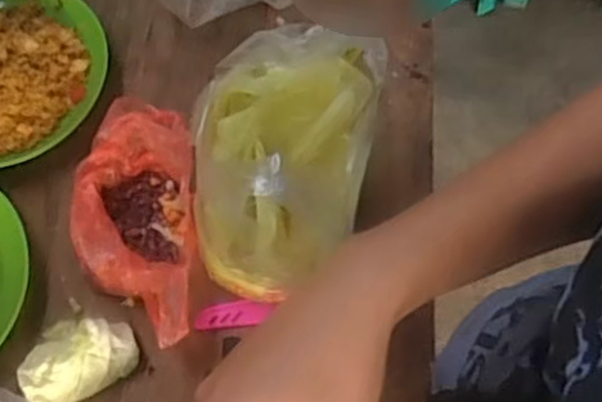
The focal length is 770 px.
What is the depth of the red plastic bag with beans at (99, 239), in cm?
66.3
